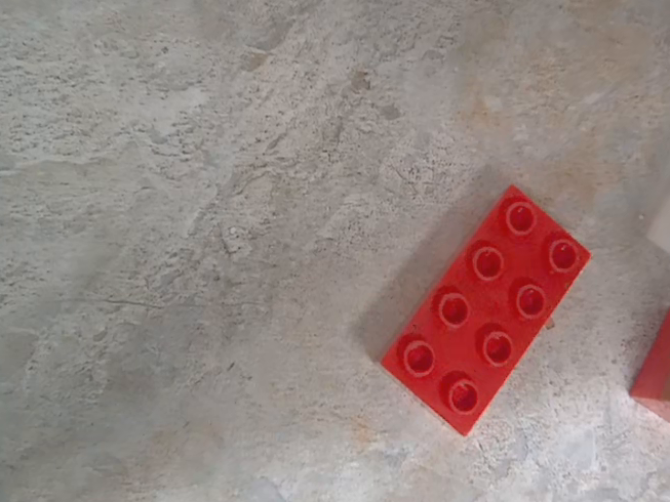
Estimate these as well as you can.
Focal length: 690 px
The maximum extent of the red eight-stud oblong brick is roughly 6.1 centimetres.
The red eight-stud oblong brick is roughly 3.1 centimetres across.
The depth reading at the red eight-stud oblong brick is 19.3 centimetres.
